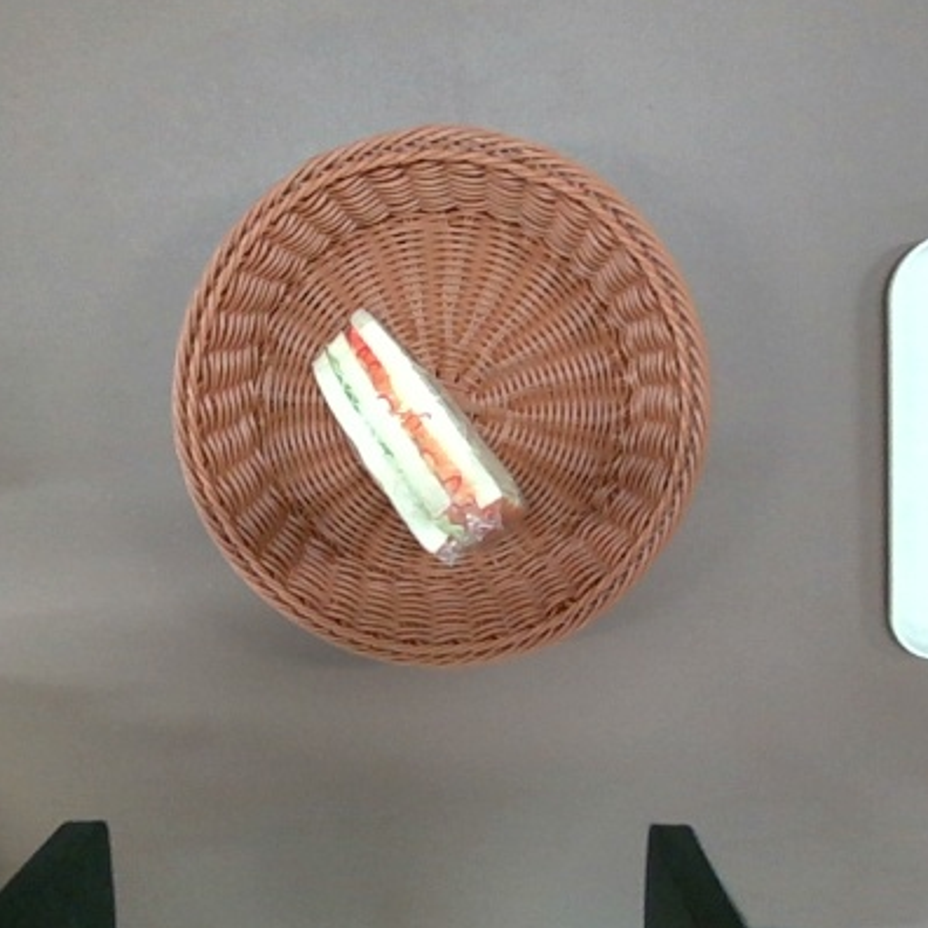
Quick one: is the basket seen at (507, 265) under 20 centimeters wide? No.
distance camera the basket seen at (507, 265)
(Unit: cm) Close to 51.5 centimeters.
